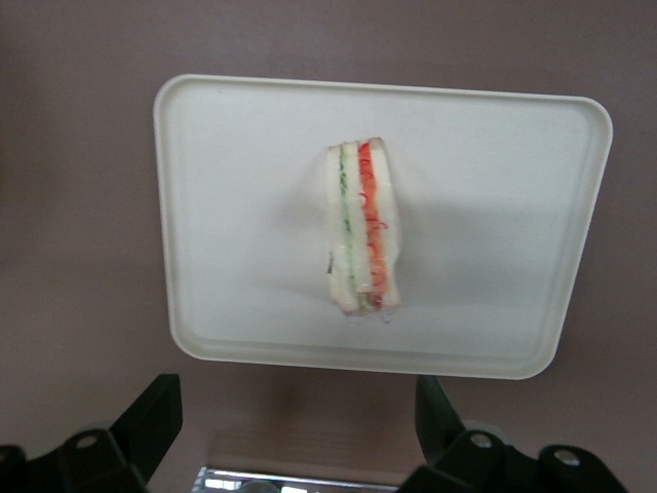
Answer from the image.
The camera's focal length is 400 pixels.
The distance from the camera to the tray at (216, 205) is 361 mm.
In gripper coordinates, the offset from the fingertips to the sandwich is 33 mm to the right, 47 mm up and 140 mm forward.
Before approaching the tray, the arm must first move 91 mm to the left and 60 mm up.
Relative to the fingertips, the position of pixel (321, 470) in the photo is lower.
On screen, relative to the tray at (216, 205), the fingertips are lower.
